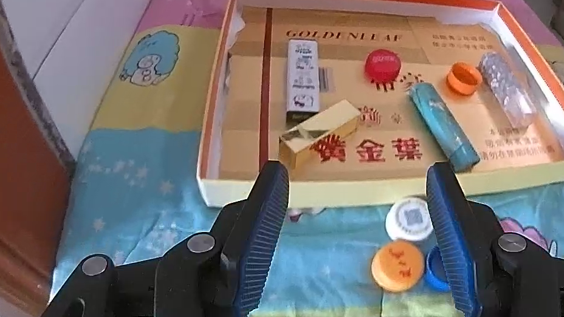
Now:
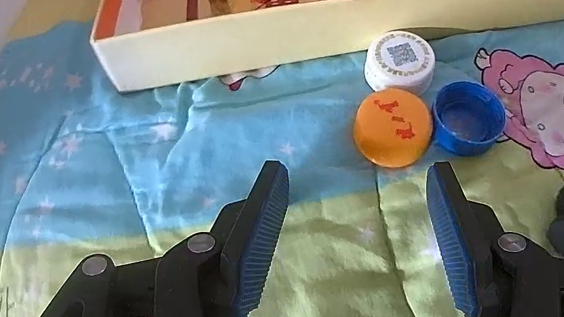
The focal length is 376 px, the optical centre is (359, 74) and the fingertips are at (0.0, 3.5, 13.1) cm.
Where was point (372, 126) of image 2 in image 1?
[385, 266]
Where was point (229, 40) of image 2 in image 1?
[294, 191]
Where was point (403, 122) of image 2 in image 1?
[405, 266]
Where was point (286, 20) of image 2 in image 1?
[336, 184]
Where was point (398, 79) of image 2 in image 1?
[407, 235]
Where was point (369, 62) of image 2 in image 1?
[390, 218]
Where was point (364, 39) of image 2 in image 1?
[389, 199]
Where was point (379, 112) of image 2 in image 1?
[391, 258]
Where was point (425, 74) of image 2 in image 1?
[426, 234]
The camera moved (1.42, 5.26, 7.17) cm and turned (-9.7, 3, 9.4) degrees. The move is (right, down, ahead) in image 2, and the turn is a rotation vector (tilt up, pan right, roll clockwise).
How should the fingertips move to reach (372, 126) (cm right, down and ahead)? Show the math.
In image 1: (385, 266)
Lens distortion: too large to triangulate
Estimated depth ≈ 13.7 cm
Right of the camera = (x − centre x) × depth / focal length = (372 − 359) × 13.7 / 376 = 0.5 cm
Down from the camera = (y − centre y) × depth / focal length = (126 − 74) × 13.7 / 376 = 1.9 cm
Offset = (right, down, depth) − fingertips = (0.5, 1.9, 13.7) − (0.0, 3.5, 13.1) = (0.5, -1.6, 0.6) cm
Would closing now pinch that exact spot? maybe
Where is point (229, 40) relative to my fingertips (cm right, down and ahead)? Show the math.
In image 1: (294, 191)
Lens distortion: too large to triangulate
Estimated depth ≈ 14.2 cm
Right of the camera ≈ -5.2 cm
Down from the camera ≈ -1.3 cm
Offset = (right, down, depth) − fingertips = (-5.2, -1.3, 14.2) − (0.0, 3.5, 13.1) = (-5.2, -4.8, 1.1) cm
Would closing now pinch that exact spot? no
